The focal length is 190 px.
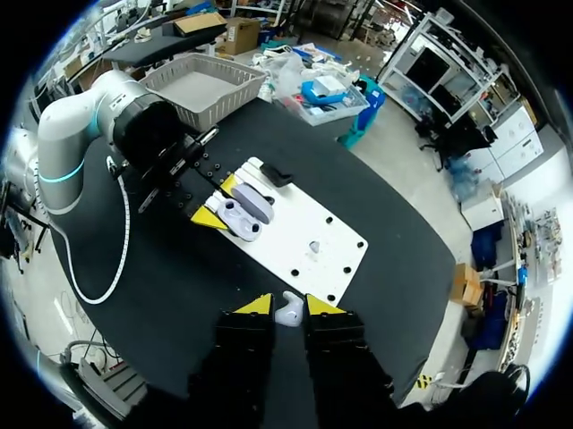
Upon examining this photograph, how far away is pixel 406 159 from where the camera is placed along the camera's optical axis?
5.762 ft

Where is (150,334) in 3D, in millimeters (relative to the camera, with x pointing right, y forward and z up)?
(-249, 224, -197)

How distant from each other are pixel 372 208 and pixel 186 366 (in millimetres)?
508

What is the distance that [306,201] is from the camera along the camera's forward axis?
0.362 metres

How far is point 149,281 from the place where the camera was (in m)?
0.254

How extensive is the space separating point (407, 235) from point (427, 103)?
2.890m

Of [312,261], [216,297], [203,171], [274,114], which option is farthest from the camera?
[274,114]

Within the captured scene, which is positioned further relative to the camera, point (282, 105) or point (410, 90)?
point (410, 90)

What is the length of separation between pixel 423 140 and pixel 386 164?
51.40 inches

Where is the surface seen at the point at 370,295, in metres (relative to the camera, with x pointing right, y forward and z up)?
(0.162, 0.341, -0.145)

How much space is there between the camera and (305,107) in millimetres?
645

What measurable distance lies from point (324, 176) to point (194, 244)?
29.8 centimetres

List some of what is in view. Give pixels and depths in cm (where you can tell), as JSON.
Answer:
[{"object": "board", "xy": [308, 234], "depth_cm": 34.3}, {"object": "small white earbud", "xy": [290, 313]}]

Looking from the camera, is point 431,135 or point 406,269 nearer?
point 406,269

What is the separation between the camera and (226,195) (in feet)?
0.619

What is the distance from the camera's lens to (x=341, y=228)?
1.191ft

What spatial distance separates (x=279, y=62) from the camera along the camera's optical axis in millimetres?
743

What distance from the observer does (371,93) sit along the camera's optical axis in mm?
943
